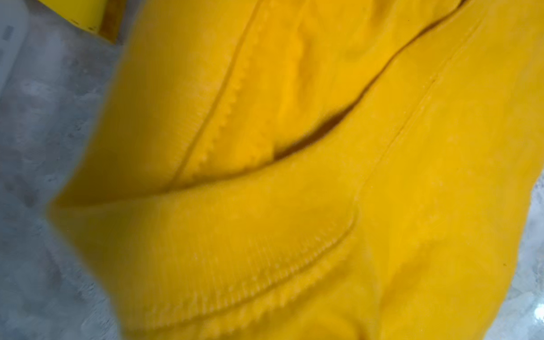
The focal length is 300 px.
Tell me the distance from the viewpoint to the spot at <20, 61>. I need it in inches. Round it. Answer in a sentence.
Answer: The spot at <20, 61> lies at roughly 7 inches from the camera.
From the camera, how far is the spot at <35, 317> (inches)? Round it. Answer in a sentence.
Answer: The camera is separated from the spot at <35, 317> by 7 inches.
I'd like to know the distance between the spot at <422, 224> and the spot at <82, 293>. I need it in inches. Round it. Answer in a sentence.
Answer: A straight line from the spot at <422, 224> to the spot at <82, 293> would be 8 inches long.
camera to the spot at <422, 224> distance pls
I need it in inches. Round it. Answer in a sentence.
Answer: The depth of the spot at <422, 224> is 6 inches.
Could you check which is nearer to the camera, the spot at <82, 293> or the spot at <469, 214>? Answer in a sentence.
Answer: Between the spot at <82, 293> and the spot at <469, 214>, the lens is nearest to the spot at <469, 214>.
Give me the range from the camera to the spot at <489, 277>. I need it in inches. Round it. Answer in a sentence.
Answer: The estimated depth of the spot at <489, 277> from the camera is 7 inches.
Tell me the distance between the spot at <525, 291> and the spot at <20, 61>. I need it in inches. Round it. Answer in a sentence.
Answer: As the crow flies, the spot at <525, 291> to the spot at <20, 61> is 13 inches.
